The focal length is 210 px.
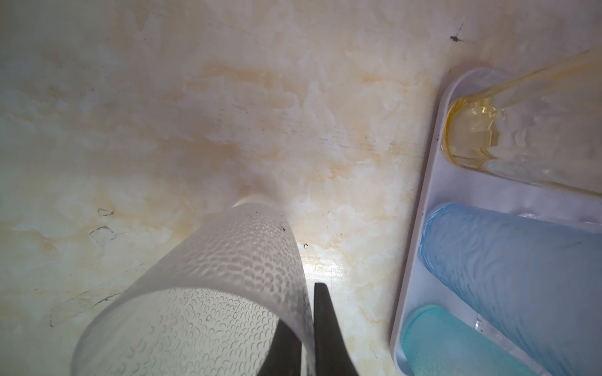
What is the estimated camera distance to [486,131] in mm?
140

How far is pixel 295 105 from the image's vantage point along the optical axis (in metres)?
0.159

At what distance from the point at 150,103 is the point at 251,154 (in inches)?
2.82

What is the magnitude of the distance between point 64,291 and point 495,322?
282 mm

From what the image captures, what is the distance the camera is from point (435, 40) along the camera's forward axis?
6.88 inches

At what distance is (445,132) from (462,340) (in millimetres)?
156

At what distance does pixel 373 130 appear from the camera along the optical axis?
174 millimetres

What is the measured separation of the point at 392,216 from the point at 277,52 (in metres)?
0.156

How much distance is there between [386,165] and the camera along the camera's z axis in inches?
7.10

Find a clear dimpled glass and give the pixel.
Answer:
(212, 293)

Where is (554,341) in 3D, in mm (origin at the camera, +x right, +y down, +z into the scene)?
(116, 71, 98)

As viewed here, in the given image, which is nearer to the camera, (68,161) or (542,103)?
(542,103)

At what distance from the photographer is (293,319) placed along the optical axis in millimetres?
69

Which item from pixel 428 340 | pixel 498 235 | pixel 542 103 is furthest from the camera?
pixel 428 340

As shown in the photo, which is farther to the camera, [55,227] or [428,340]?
[428,340]

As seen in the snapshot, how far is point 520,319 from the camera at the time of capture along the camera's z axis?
0.111 meters

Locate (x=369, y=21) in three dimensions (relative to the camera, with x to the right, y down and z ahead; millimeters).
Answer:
(50, -113, 162)

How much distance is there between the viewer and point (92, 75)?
131mm
